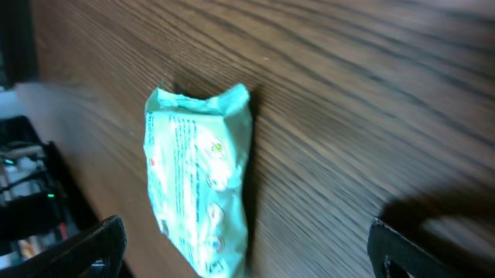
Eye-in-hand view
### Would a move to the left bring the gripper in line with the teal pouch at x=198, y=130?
yes

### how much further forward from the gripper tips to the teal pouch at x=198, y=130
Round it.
4 centimeters

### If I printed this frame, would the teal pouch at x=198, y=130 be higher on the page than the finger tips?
yes

